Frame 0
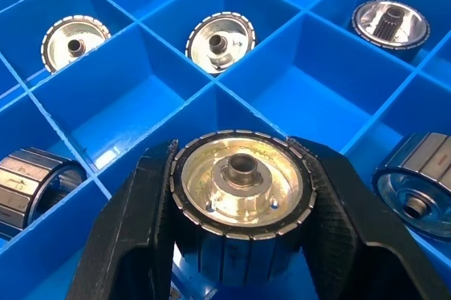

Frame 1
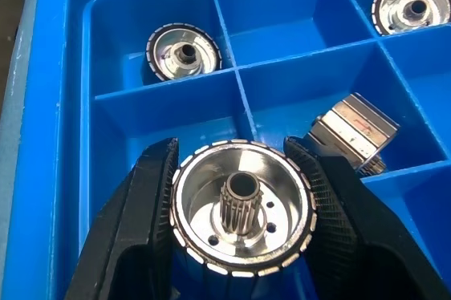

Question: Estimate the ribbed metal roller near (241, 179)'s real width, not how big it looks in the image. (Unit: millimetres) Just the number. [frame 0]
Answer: 32

